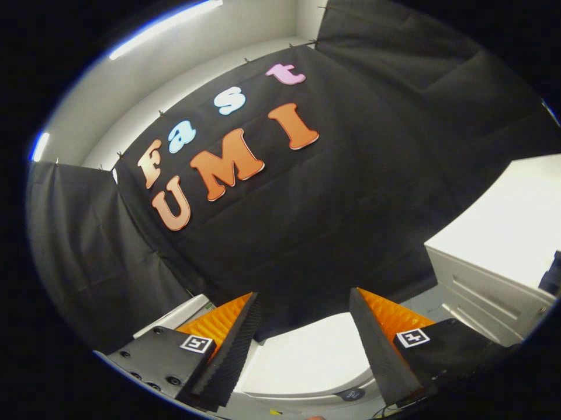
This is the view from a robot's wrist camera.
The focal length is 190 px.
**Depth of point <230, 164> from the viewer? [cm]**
about 114.3 cm

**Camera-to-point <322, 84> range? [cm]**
about 101.8 cm

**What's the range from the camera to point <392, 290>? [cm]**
about 97.6 cm

